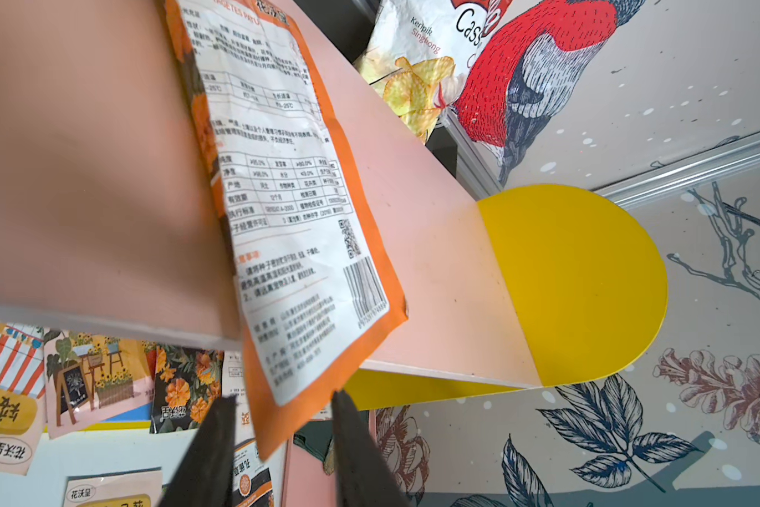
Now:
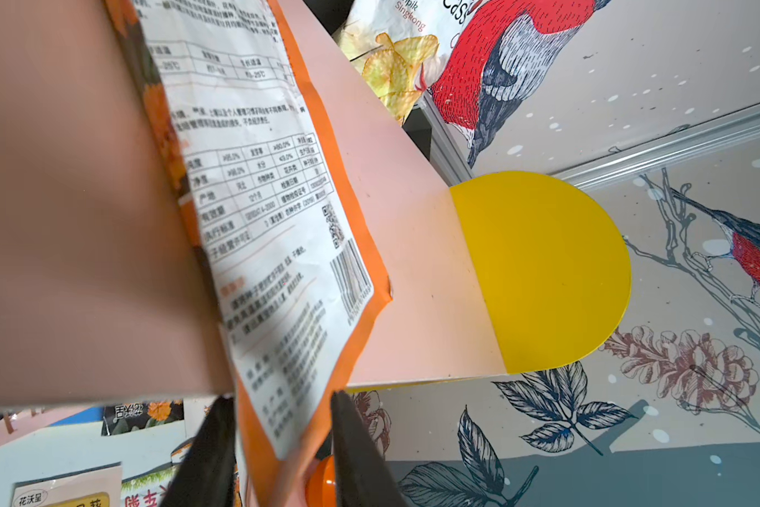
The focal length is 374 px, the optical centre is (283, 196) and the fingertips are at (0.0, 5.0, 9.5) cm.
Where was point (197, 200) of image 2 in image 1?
[225, 185]
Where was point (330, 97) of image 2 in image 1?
[352, 127]
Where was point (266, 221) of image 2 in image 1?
[284, 218]
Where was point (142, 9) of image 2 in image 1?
[197, 48]
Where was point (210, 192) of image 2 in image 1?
[236, 181]
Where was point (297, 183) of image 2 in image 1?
[316, 196]
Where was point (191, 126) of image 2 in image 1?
[226, 132]
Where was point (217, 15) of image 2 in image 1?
[256, 58]
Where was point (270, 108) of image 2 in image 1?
[296, 133]
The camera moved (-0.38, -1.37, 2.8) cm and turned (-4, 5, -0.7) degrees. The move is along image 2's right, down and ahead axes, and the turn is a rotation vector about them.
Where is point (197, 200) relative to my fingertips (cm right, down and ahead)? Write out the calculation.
Same point in image 1: (225, 185)
Lens distortion: small
Without the rotation = (225, 185) rotated by (4, -5, 0.7) degrees = (191, 157)
Disparity in y = 157 − 200 = -43 px
Pixels from centre = 157 − 196 = -39 px
Depth = (focal length × move down − pixels from centre × move ahead) ÷ disparity = (374 × (-1.37) − (-39) × 2.8) ÷ (-43) = (-512.38 − (-109.2)) ÷ (-43) = -403.18 ÷ (-43) = 9.4 cm
Right of the camera = (x − centre x) × depth ÷ focal length = (197 − 283) × 9.4 ÷ 374 = -2.2 cm
Down from the camera = (y − centre y) × depth ÷ focal length = (200 − 196) × 9.4 ÷ 374 = 0.1 cm
From the fingertips = (right, down, depth) − fingertips = (-2.2, 0.1, 9.4) − (0.0, 5.0, 9.5) = (-2.2, -4.9, -0.1) cm
Between the fingers? no
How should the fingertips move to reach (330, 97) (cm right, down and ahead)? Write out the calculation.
Same point in image 1: (352, 127)
Lens distortion: small, but non-square pixels can throw off triangulation
Depth by eye ≈ 20.4 cm
Right of the camera ≈ 2.6 cm
Down from the camera ≈ -5.0 cm
From the fingertips = (right, down, depth) − fingertips = (2.6, -5.0, 20.4) − (0.0, 5.0, 9.5) = (2.6, -10.0, 10.9) cm
Between the fingers? no
